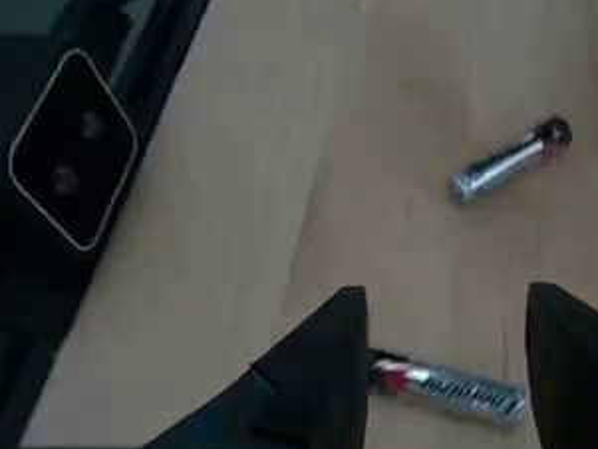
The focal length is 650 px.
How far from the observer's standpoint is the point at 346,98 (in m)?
0.216

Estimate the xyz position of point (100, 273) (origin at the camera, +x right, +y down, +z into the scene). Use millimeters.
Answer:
(-56, 14, 192)

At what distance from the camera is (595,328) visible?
8.2cm

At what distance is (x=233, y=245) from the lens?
0.632ft

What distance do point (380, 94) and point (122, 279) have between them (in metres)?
0.100

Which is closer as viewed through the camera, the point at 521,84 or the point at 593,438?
the point at 593,438

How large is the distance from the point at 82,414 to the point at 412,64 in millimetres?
148

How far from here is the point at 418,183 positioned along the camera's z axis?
19.6 centimetres

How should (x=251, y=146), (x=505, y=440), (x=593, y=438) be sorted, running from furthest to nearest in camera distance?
(x=251, y=146), (x=505, y=440), (x=593, y=438)

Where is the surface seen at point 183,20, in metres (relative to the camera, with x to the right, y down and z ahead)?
(-0.042, -0.075, 0.240)

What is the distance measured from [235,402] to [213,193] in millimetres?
138

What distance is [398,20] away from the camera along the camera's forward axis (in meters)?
0.232

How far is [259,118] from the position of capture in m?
0.215

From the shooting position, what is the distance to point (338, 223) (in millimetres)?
192

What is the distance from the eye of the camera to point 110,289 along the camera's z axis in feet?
0.623

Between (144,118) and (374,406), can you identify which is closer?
(374,406)

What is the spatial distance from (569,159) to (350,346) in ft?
0.463

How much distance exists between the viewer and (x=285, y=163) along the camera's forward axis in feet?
0.673

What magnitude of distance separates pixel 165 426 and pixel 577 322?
11.6cm

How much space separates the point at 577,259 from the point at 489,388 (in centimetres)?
4.7

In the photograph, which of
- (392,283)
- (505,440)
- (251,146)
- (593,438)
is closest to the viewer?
(593,438)

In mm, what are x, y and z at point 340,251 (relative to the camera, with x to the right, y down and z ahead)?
(12, 8, 188)

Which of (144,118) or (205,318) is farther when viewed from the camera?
(144,118)
